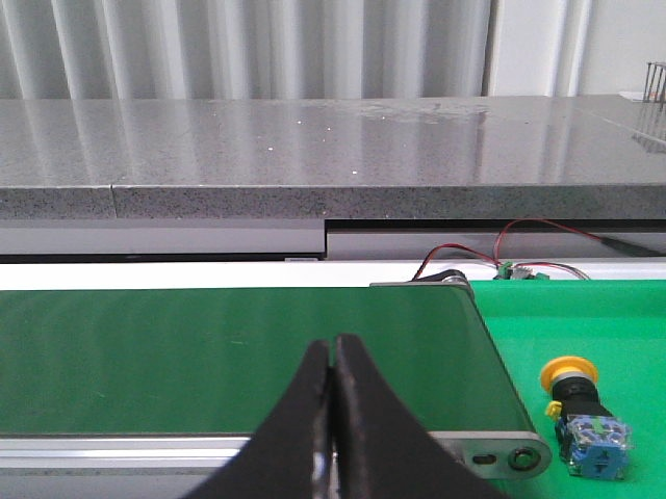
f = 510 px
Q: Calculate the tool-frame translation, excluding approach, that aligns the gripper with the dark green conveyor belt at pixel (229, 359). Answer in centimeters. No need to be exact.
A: left 7 cm / down 11 cm
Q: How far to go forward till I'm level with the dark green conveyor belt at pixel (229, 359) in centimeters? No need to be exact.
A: 17 cm
